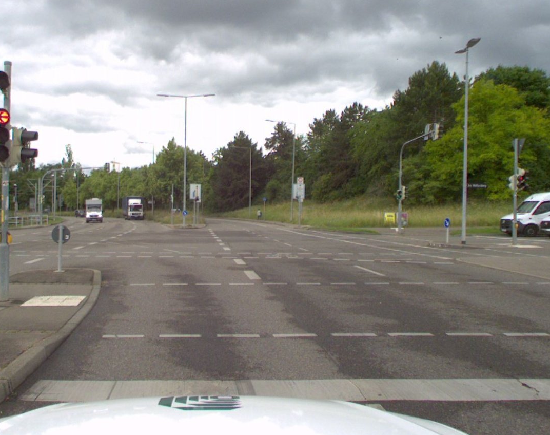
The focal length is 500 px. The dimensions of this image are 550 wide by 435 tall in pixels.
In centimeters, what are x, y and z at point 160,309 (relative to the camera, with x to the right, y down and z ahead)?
(-178, 139, 740)

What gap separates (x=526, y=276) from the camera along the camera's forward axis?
12054mm

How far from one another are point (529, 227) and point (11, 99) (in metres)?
30.4

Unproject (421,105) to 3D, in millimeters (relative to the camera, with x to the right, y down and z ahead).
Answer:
(14641, -11580, 54961)

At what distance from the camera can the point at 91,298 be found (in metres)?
8.10

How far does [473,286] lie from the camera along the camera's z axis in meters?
10.3

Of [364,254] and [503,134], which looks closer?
[364,254]

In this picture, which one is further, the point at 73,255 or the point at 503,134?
the point at 503,134

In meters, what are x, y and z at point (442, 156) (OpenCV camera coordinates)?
(15.67, -5.86, 51.89)

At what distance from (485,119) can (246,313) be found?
5024 centimetres

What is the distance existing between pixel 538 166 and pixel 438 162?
823cm

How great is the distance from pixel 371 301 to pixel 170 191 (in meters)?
53.4

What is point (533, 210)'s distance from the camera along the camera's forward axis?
1247 inches

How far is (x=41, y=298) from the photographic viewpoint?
312 inches

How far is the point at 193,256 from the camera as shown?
52.7 ft

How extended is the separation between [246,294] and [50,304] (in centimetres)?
339

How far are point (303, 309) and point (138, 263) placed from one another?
23.8ft

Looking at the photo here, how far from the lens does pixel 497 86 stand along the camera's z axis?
52612 millimetres

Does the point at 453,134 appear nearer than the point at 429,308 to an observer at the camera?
No

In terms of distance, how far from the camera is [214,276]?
11.0 m

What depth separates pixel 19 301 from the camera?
7679 mm

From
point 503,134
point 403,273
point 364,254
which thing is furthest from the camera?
point 503,134

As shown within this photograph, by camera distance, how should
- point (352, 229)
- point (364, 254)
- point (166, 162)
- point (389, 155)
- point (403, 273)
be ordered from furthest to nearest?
point (389, 155), point (166, 162), point (352, 229), point (364, 254), point (403, 273)
